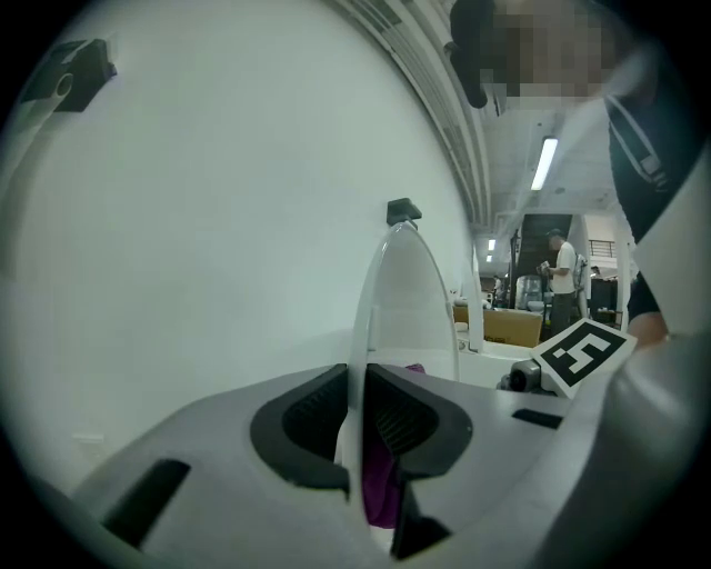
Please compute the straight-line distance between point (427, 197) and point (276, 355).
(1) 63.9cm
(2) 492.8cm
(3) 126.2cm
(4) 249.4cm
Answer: 3
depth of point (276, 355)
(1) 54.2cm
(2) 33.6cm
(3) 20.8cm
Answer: 2
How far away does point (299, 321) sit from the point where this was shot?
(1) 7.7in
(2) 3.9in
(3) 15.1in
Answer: 3
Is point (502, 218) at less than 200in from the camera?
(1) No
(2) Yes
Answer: 2
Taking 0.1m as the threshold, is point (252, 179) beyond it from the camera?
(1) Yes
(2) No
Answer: 1
